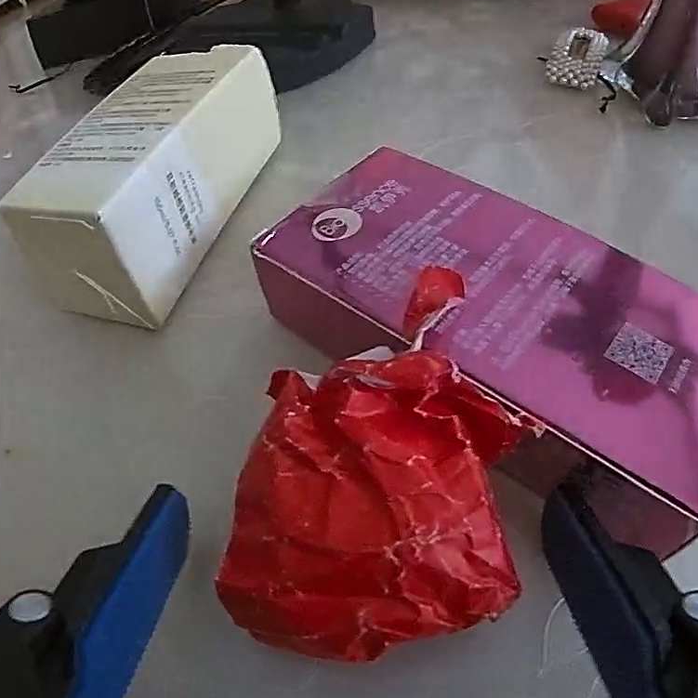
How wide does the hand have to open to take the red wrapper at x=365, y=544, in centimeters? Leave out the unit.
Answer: 4.6
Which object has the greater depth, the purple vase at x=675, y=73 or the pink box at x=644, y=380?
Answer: purple vase
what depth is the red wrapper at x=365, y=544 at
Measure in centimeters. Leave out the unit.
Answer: 8.8
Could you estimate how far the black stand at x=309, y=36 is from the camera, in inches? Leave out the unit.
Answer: 10.0
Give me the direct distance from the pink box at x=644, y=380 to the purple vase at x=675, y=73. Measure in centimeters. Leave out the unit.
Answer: 19.1
